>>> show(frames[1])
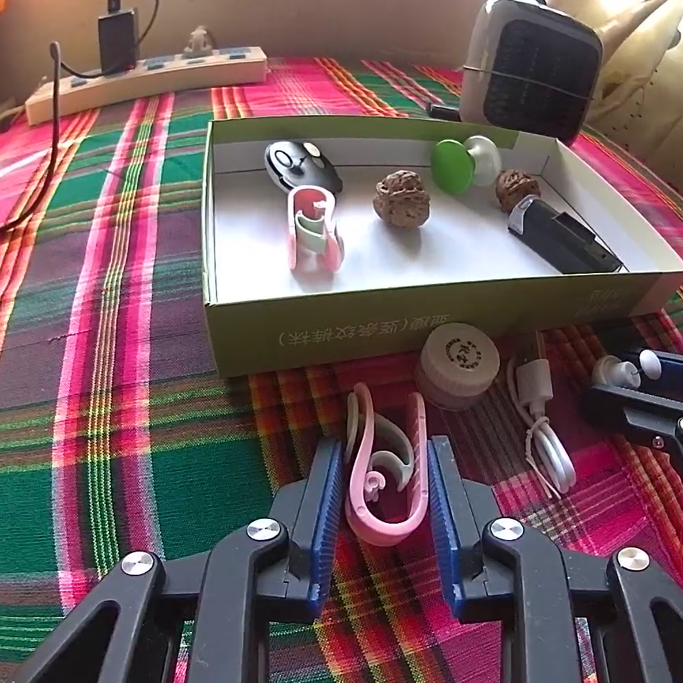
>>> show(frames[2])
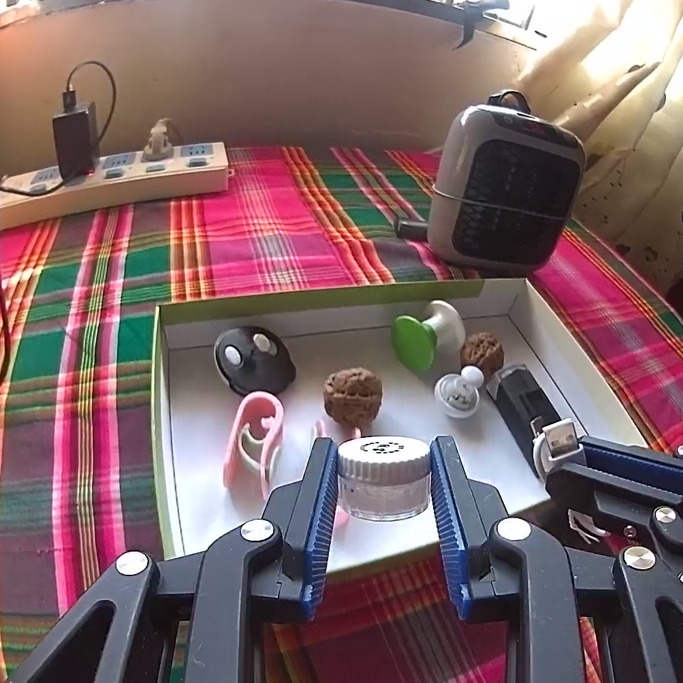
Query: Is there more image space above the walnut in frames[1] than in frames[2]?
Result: No
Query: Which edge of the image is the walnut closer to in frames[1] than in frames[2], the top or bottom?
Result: Top
